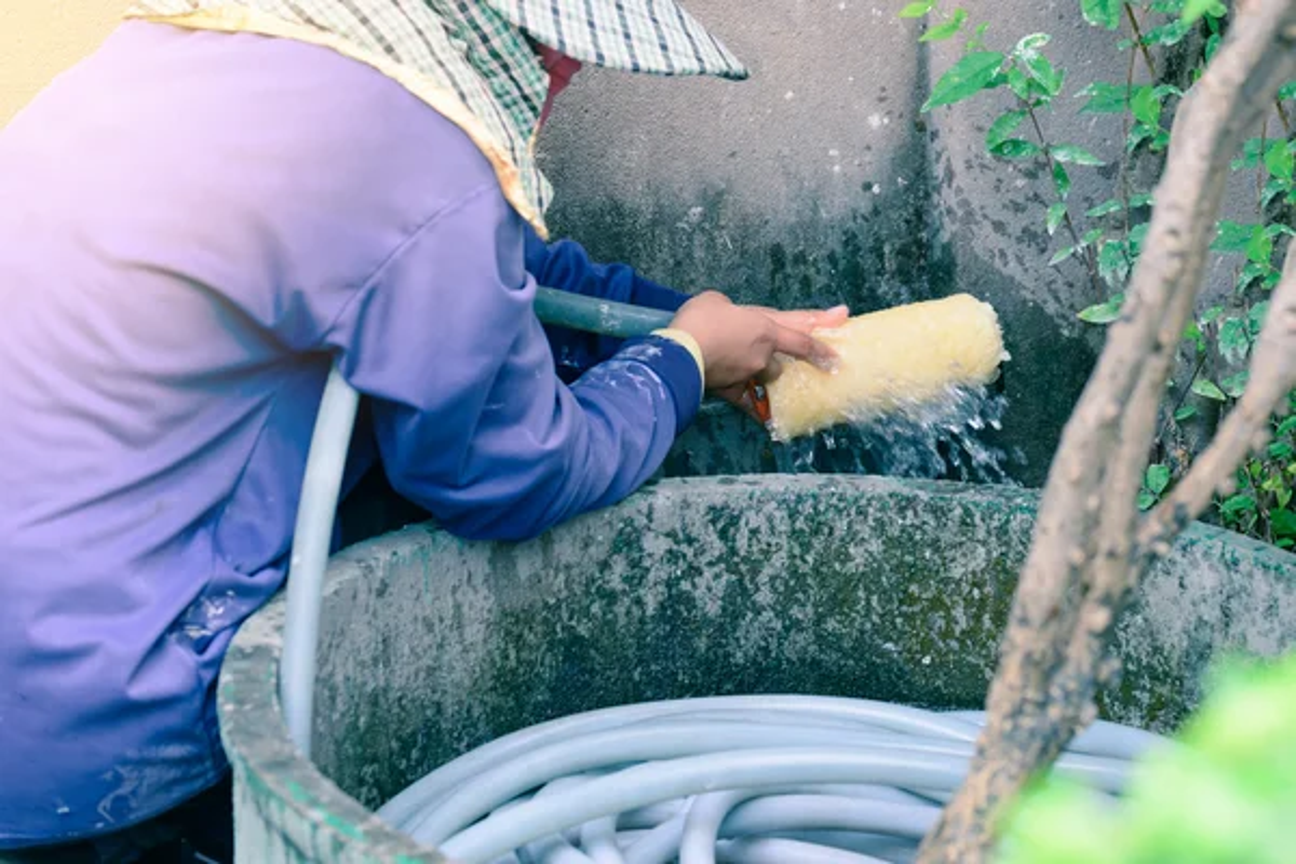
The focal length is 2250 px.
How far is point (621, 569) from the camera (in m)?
2.001
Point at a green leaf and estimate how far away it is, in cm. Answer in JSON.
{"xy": [964, 78], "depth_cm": 202.0}
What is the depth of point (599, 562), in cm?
198.7
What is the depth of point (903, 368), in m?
2.107
